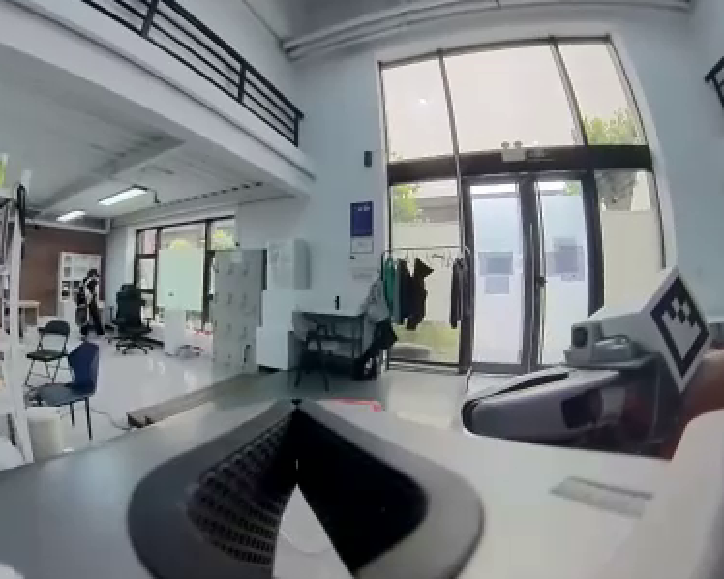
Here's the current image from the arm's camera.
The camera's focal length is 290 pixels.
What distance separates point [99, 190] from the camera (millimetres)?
roughly 2981 millimetres
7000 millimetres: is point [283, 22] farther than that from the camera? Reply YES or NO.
NO
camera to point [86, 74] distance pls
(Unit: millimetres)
roughly 966 millimetres
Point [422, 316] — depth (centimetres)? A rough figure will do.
roughly 351 centimetres
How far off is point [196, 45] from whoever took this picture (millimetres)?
roughly 1966 millimetres
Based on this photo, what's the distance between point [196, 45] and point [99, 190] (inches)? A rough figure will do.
roughly 104 inches
